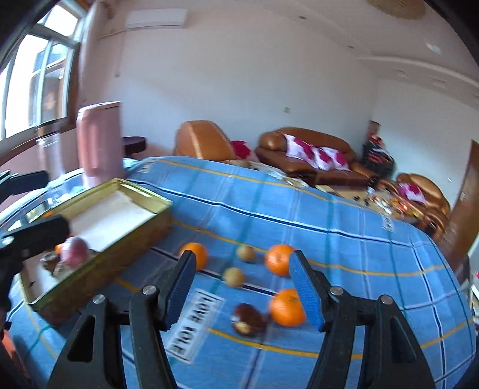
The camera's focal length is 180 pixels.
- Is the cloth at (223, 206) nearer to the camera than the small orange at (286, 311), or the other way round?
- The small orange.
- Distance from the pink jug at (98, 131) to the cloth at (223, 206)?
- ~354mm.
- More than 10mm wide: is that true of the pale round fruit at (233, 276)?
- Yes.
